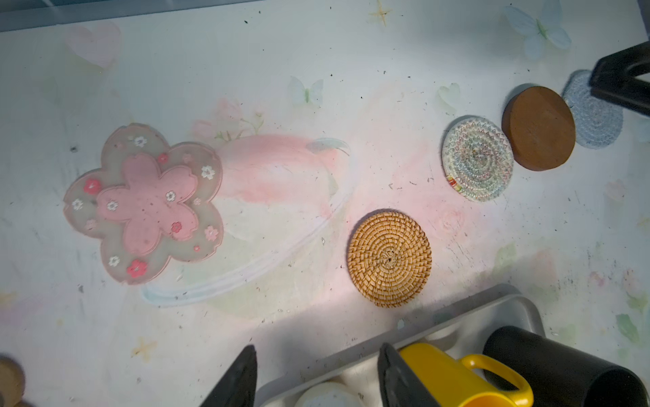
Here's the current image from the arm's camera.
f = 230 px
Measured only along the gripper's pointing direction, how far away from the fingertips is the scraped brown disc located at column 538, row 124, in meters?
0.271 m
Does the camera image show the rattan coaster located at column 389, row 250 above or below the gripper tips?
Above
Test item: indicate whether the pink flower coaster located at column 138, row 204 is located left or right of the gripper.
Left
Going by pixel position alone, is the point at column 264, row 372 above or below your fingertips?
Below
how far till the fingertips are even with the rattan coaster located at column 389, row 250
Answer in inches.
6.6 in
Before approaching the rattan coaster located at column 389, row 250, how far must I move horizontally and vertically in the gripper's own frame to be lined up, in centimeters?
8.7 cm right, 7.4 cm down
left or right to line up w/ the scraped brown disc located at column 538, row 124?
Right
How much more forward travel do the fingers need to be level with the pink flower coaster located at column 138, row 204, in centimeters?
15.6 cm
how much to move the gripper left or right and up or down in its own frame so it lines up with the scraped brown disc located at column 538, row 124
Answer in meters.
0.304 m right, 0.051 m up
